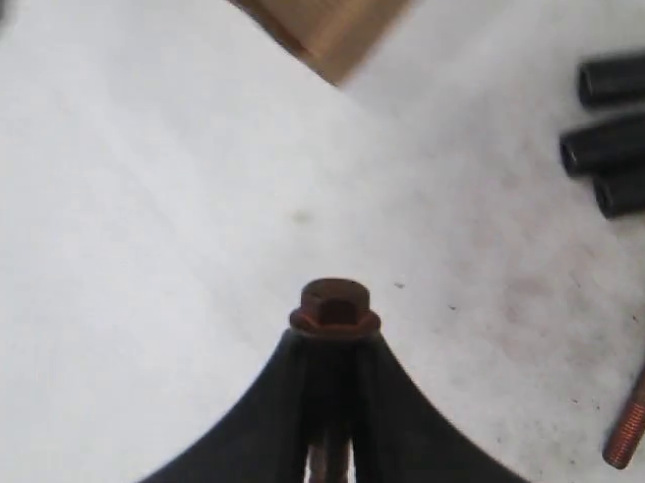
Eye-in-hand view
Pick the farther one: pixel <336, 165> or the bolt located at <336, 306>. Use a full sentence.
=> Of pixel <336, 165> and the bolt located at <336, 306>, the one farther from the camera is pixel <336, 165>.
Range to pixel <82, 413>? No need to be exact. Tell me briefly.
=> Pixel <82, 413> lies at roughly 28 centimetres from the camera.
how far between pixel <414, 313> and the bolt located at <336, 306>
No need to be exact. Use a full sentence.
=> A string stretched from pixel <414, 313> to the bolt located at <336, 306> would measure 13 centimetres.
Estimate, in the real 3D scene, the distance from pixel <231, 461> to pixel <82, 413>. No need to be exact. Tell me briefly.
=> Pixel <231, 461> and pixel <82, 413> sit about 25 centimetres from each other.
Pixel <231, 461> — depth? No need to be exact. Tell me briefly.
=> The picture puts pixel <231, 461> at a depth of 7 centimetres.
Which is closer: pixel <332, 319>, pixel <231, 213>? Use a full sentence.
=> Of pixel <332, 319> and pixel <231, 213>, the shallower in depth is pixel <332, 319>.
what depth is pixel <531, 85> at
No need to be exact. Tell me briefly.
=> The picture puts pixel <531, 85> at a depth of 20 centimetres.
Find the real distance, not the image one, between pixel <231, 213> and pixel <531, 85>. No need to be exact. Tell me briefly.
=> distance from pixel <231, 213> to pixel <531, 85> is roughly 14 centimetres
